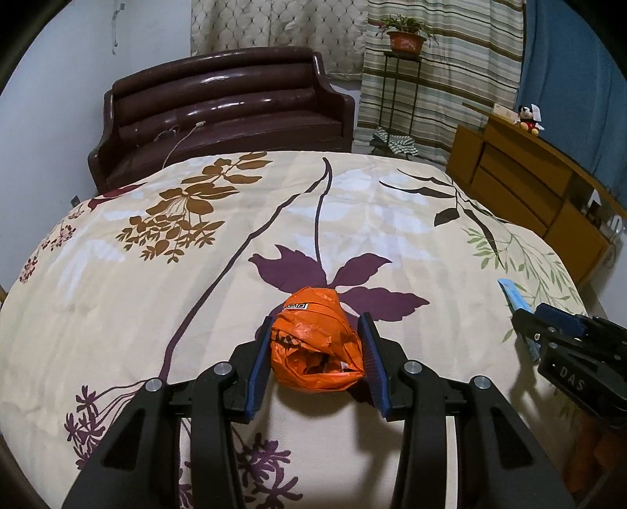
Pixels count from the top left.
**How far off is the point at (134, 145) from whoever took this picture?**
Approximately 122.2 centimeters.

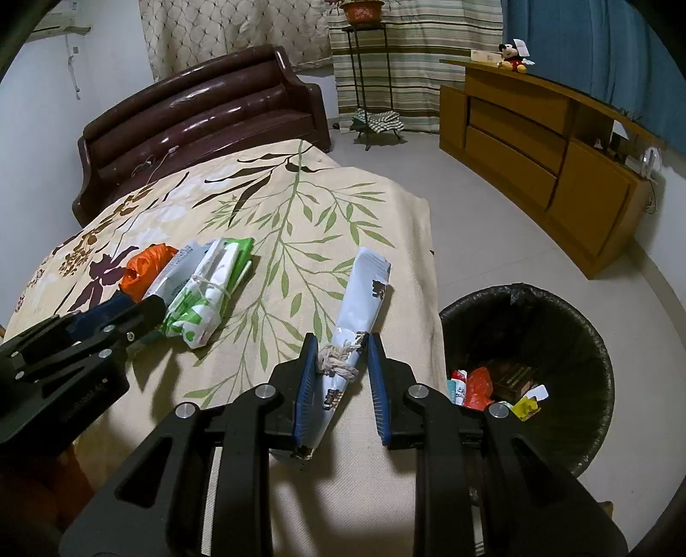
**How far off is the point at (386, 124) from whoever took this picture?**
Approximately 165.5 centimeters.

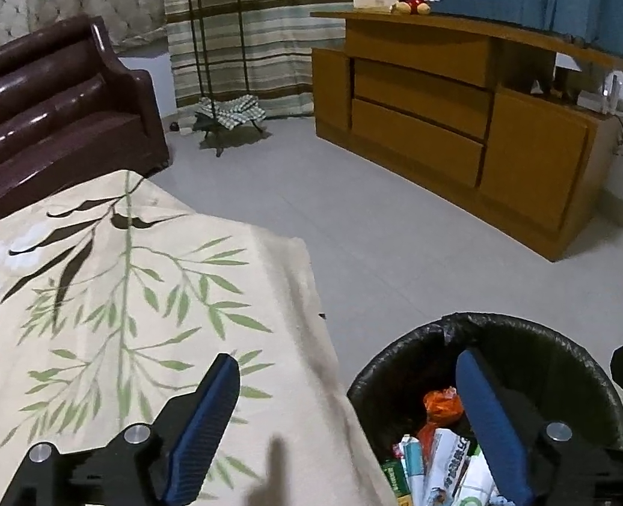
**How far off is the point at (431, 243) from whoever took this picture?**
Approximately 116.7 centimeters.

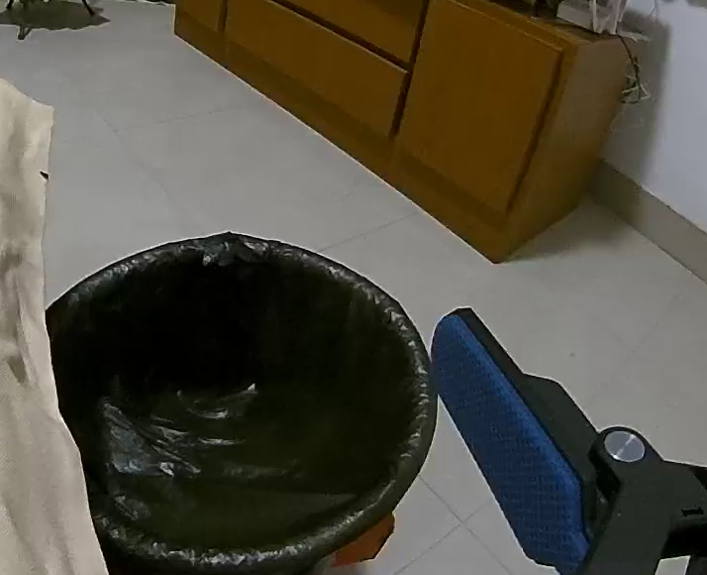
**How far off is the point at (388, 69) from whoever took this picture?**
Approximately 130.7 centimeters.

